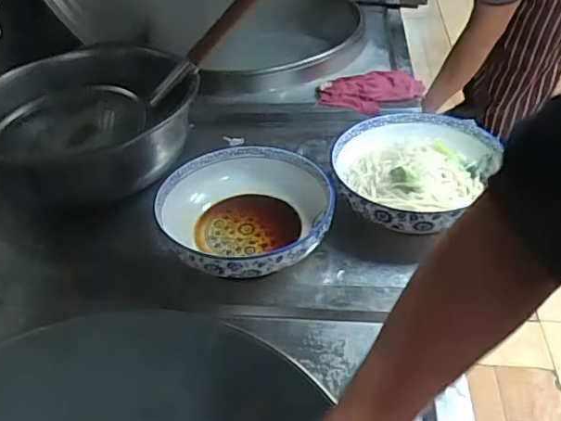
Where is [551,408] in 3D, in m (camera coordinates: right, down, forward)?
(0.688, 0.505, 1.405)

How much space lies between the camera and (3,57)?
34.63 inches

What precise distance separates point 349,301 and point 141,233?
1.134ft

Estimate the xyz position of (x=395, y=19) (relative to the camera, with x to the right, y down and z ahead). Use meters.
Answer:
(0.270, -0.451, 1.272)

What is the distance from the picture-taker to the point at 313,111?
97.3cm

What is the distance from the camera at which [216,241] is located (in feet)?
2.283

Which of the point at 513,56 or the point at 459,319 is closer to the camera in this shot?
the point at 459,319

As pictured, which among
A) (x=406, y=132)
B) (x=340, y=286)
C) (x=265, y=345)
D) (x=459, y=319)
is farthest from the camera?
(x=406, y=132)

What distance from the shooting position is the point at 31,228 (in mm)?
773

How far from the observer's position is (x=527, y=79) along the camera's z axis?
5.053ft

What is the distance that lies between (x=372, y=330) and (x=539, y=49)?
3.929 ft

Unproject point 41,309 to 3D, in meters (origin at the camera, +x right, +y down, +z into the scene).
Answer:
(-0.292, 0.121, 0.631)

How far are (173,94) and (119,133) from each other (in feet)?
0.346

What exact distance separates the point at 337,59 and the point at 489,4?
0.407 metres

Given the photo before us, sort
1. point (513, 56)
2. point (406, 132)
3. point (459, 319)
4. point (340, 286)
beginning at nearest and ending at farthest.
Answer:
point (459, 319) → point (340, 286) → point (406, 132) → point (513, 56)

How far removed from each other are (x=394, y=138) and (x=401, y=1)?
75.7cm

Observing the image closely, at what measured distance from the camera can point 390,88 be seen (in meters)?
0.981

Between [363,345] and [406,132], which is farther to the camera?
[406,132]

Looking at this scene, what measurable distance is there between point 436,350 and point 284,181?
41.9 cm

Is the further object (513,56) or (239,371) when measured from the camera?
(513,56)

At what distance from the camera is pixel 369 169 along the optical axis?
74.9 centimetres

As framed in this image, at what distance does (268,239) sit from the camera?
2.268ft

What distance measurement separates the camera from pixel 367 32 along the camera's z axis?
3.953 feet
